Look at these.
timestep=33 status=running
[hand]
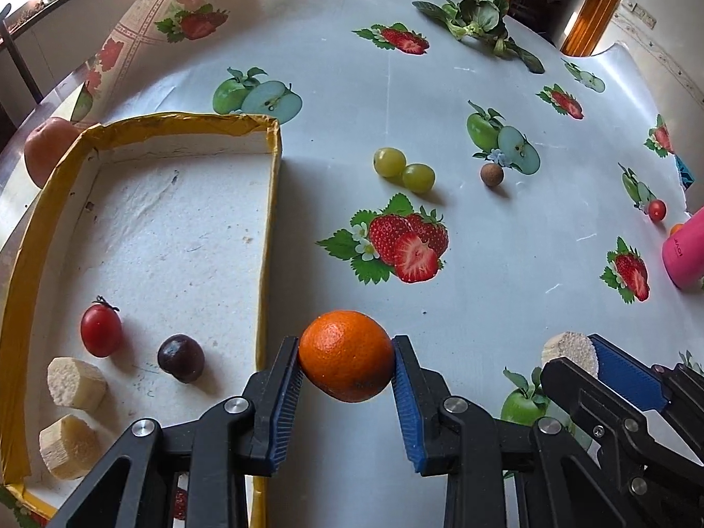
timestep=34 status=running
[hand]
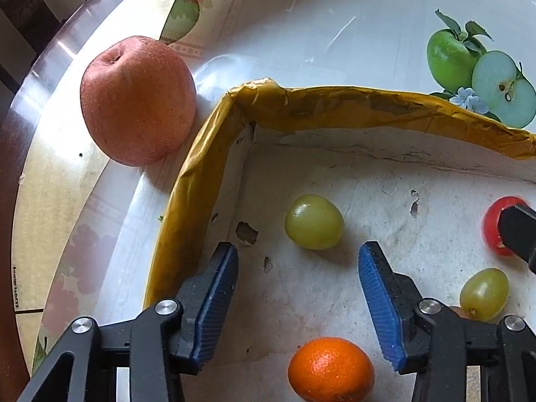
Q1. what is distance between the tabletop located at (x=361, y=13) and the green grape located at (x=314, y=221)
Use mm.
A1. approx. 150 millimetres

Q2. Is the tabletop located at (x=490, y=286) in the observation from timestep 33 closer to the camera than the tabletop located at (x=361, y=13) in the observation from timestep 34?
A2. no

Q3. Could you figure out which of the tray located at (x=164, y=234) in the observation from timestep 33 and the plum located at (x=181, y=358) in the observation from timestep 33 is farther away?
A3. the tray

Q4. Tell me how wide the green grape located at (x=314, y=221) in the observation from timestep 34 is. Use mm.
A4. approx. 26 millimetres

